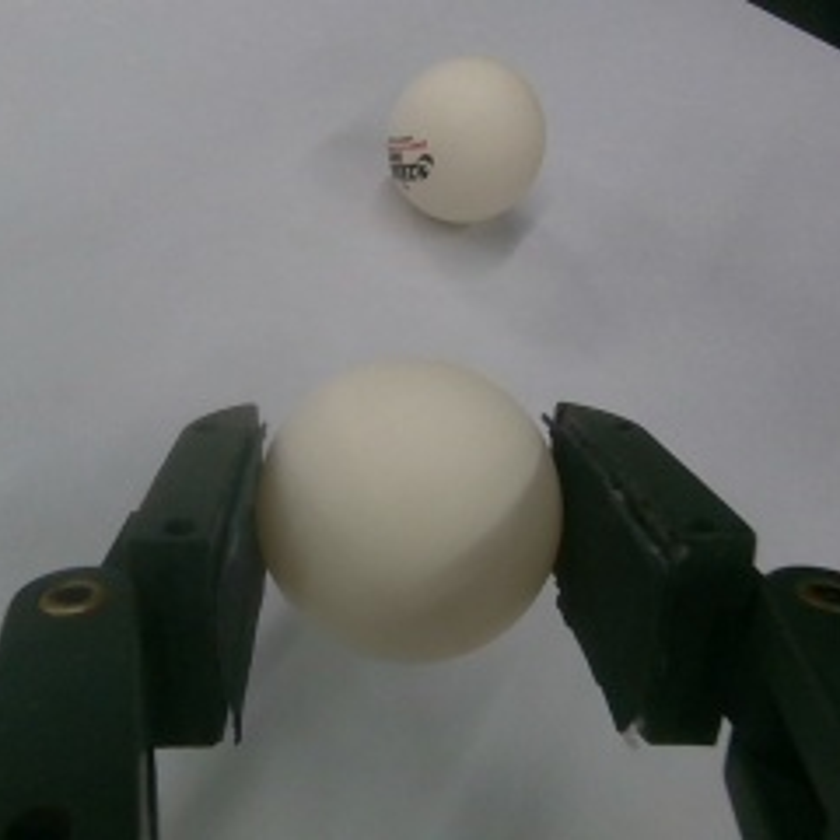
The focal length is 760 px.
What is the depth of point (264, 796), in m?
0.123
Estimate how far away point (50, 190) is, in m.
0.184
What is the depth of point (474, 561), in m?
0.084
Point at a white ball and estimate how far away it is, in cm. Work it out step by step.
Pixel: (470, 113)
Endpoints: (467, 57), (467, 222)
Span in pixels = 222 - 57 = 165 px
Real span ≈ 3.8 cm
Depth = focal length * real span / span in pixels = 760 * 3.8 / 165 = 17.5 cm
